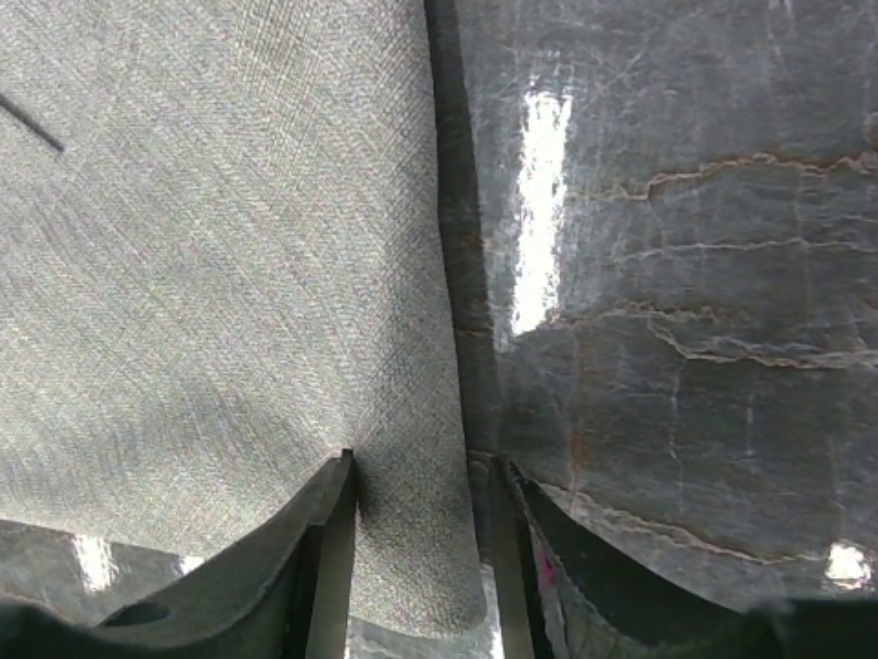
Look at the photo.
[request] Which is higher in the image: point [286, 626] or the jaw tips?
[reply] the jaw tips
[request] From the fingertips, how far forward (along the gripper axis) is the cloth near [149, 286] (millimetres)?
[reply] 56 mm
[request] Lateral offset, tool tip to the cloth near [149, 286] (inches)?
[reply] left: 2.8 in
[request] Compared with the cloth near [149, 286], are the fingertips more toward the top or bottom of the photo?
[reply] bottom
